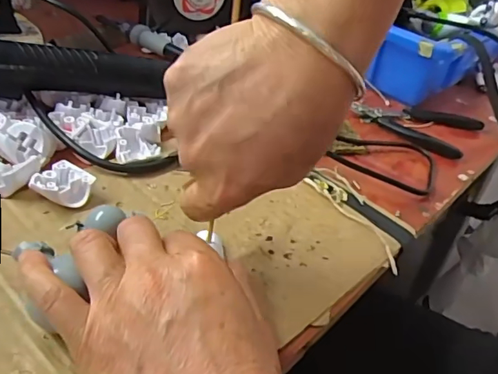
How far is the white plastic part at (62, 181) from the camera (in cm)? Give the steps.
Edge pixels: (33, 174), (86, 203)
Real size ≈ 3.9 cm
Apparent size = √((86 − 33)² + (203 − 174)²) = 60 px
Focal length ≈ 500 px
Depth = focal length × real size / apparent size = 500 × 3.9 / 60 = 32.5 cm
